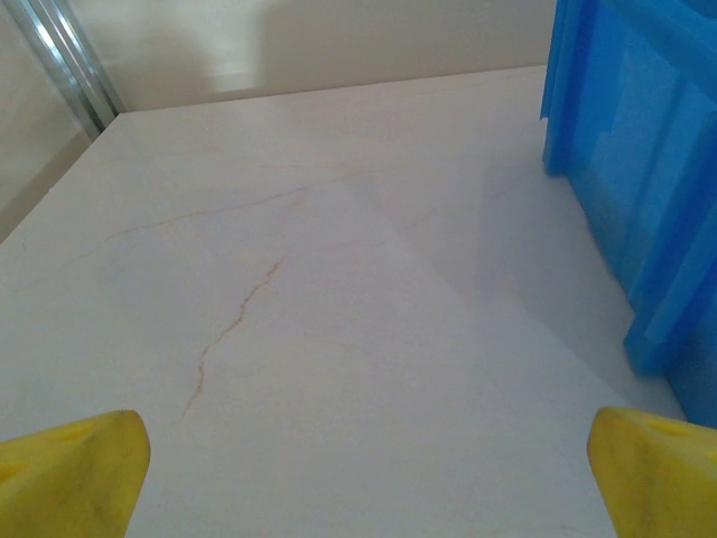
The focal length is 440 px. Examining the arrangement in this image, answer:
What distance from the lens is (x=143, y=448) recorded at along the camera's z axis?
94 millimetres

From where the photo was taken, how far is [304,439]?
6.82 inches

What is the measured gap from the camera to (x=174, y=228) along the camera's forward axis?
28.6 centimetres

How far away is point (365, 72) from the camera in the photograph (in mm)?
428

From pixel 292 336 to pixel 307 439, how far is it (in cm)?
5.2

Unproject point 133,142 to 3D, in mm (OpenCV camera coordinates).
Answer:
(-198, -110, 384)

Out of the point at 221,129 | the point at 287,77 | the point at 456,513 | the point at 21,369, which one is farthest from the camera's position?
the point at 287,77

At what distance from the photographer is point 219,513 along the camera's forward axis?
158 mm

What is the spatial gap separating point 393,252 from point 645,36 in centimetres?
14.0

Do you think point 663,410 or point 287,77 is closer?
point 663,410

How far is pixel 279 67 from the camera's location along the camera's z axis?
0.429 m

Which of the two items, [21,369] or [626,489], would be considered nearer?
[626,489]

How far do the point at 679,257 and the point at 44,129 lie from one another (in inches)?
19.27

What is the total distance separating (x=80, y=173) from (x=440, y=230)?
30.3cm

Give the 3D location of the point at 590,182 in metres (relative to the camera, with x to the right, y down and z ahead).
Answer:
(0.117, -0.044, 0.222)

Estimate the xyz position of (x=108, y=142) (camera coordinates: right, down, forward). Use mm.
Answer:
(-225, -112, 391)

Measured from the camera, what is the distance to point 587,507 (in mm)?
143

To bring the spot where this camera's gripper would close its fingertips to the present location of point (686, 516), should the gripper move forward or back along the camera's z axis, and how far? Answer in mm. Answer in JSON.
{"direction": "back", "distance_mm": 26}

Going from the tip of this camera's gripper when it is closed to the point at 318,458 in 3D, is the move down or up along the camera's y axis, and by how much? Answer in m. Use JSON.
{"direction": "down", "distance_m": 0.038}

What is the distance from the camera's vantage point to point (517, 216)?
245 mm

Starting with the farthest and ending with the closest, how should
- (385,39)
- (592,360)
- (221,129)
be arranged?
1. (385,39)
2. (221,129)
3. (592,360)

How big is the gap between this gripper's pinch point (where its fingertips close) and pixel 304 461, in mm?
86

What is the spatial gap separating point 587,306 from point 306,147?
0.225 meters

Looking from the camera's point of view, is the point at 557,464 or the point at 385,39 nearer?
the point at 557,464

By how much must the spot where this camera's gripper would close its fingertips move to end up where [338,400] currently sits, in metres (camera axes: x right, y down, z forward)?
(-0.010, 0.020, 0.089)

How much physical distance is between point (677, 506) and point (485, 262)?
0.532ft

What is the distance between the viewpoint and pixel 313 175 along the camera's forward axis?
0.999 ft
